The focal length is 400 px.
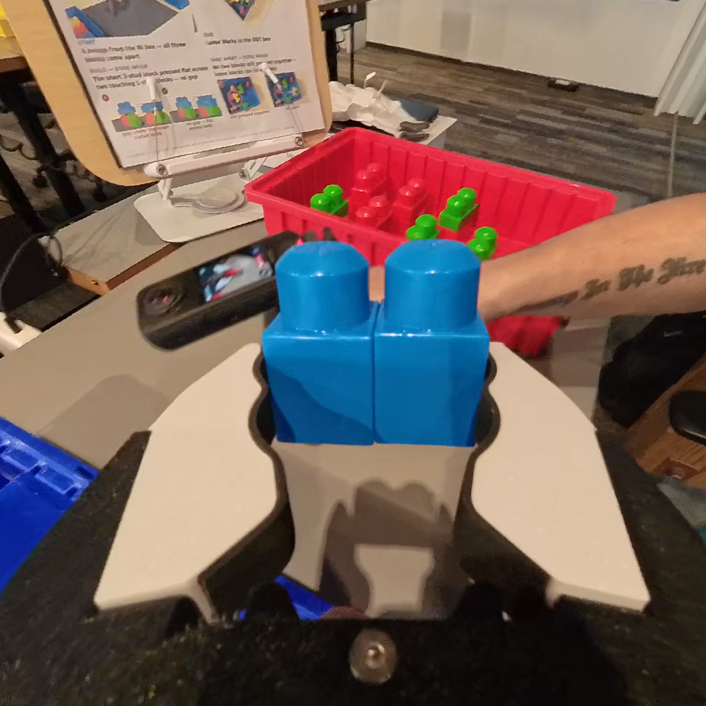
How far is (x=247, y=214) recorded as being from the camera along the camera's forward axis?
67.5 cm

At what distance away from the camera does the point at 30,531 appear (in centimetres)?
32.9

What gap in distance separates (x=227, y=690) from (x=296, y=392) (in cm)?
8.2

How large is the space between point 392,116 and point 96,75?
1.432 feet

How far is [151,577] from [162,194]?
0.730 m

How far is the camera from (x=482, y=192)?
2.016 feet

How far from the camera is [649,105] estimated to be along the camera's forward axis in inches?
156.31

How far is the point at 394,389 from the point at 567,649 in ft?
0.255

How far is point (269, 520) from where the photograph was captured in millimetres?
69

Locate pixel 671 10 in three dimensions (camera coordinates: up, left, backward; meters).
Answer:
(3.009, -2.840, -3.562)

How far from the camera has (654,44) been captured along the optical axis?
373.8 centimetres

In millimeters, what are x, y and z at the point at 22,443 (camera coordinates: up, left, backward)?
(-59, 207, -268)

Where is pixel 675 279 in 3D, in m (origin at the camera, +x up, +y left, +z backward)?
(0.052, -0.232, -0.276)

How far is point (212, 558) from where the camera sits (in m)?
0.063

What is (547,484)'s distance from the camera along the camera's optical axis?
0.238ft

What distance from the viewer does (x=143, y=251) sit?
60.3 cm

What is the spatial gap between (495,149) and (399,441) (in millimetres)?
3454
